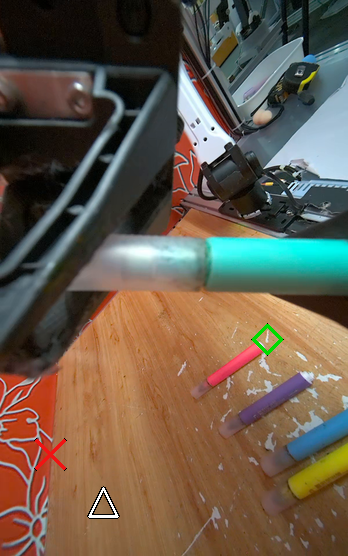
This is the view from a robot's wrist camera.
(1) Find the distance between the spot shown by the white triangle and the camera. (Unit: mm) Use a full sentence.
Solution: The spot shown by the white triangle is at a depth of 335 millimeters.
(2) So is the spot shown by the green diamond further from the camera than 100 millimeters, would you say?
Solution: yes
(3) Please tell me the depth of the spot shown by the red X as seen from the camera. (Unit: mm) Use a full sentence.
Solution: The spot shown by the red X sits 509 millimeters from the camera.
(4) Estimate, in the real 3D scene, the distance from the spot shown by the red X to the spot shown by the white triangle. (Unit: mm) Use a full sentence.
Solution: The distance of the spot shown by the red X from the spot shown by the white triangle is about 266 millimeters.
